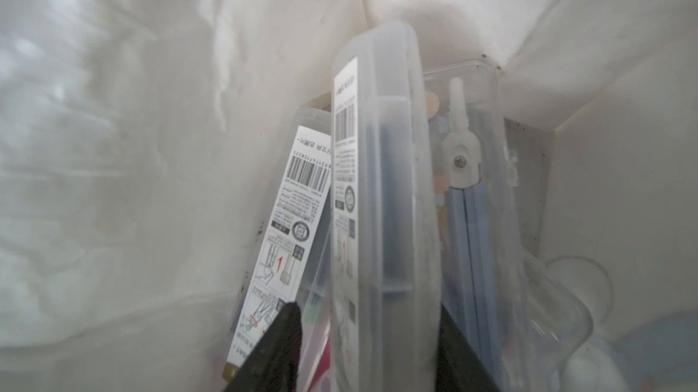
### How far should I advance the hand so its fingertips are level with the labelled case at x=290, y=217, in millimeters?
33 millimeters

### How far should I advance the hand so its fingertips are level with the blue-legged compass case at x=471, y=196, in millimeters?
19 millimeters

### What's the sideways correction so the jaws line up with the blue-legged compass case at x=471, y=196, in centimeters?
3.7 centimeters right

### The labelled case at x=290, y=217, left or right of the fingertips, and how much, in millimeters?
27 millimeters left

